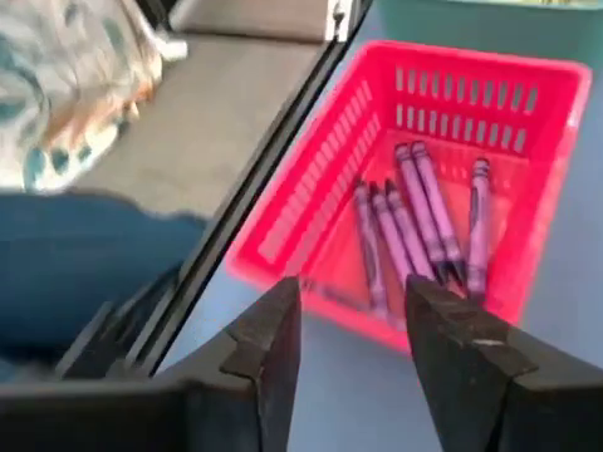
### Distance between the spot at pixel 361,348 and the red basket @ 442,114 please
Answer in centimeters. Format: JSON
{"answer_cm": 13.8}

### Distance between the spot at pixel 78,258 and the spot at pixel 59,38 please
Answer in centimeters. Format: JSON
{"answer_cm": 142.6}

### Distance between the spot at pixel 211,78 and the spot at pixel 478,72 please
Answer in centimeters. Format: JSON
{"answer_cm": 169.9}

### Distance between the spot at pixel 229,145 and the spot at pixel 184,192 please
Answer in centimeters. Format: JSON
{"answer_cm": 23.8}

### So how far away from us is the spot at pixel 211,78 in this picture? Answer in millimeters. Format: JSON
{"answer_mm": 1740}

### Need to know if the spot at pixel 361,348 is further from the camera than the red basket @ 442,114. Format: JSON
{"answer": false}

